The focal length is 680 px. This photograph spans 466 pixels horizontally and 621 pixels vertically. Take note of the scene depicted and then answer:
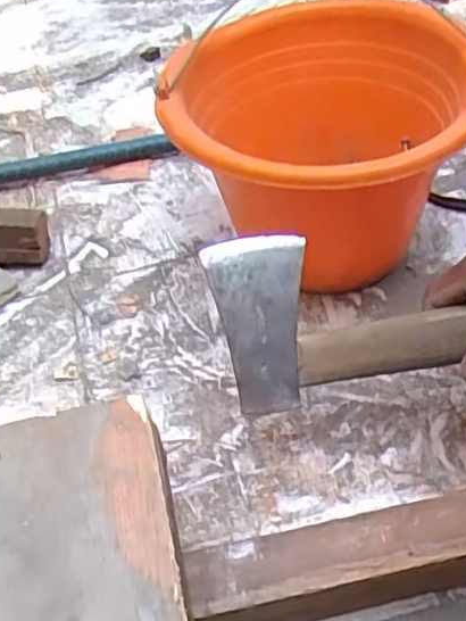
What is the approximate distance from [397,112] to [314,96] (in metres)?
0.07

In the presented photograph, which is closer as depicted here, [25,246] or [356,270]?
[356,270]

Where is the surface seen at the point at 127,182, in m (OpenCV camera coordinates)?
(-0.111, -0.135, 0.721)

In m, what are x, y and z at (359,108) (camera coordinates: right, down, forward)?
(0.112, -0.178, 0.607)

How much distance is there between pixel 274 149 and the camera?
0.61m

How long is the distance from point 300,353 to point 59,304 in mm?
273

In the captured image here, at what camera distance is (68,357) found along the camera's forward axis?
563 millimetres

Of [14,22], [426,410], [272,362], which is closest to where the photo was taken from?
[272,362]

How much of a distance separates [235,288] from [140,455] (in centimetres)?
12.8

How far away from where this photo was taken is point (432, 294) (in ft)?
1.41

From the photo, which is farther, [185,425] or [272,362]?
[185,425]

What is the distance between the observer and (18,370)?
1.830ft

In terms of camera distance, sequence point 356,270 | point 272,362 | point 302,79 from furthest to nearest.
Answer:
1. point 302,79
2. point 356,270
3. point 272,362

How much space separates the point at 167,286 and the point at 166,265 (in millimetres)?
28

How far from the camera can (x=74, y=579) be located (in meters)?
0.31

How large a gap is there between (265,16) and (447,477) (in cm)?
40.6

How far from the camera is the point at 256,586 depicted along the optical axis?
0.36m

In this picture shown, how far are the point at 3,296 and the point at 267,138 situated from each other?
273 mm

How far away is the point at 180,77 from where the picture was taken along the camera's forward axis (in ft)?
1.76

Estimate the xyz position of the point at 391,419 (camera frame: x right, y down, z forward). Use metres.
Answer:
(0.116, 0.080, 0.498)

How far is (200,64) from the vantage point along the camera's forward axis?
56.8 cm

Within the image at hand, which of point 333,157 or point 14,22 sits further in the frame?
point 14,22

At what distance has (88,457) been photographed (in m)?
0.36
